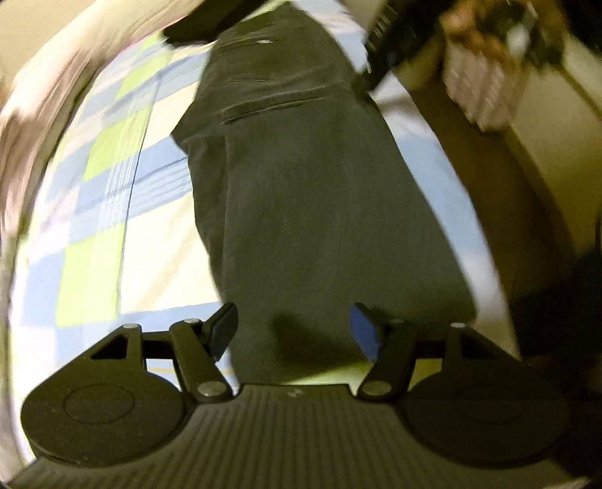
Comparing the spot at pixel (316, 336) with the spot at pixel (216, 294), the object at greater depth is the spot at pixel (216, 294).
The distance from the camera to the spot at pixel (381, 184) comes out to 0.248 m.
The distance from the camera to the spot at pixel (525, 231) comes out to 0.712 m.
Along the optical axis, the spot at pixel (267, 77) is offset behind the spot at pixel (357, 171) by 0.074 m.
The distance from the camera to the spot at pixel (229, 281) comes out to 0.243 m.
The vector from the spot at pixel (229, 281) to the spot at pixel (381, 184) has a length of 0.166 m.
